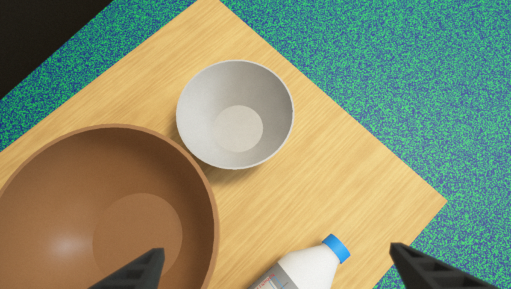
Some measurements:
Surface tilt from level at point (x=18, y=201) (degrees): 83 deg
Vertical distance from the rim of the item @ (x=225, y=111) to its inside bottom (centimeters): 6 cm
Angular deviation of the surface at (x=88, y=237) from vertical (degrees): 50 deg
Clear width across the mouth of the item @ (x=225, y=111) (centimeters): 13 cm
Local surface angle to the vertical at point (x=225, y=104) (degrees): 34 deg
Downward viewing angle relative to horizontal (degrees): 73 deg
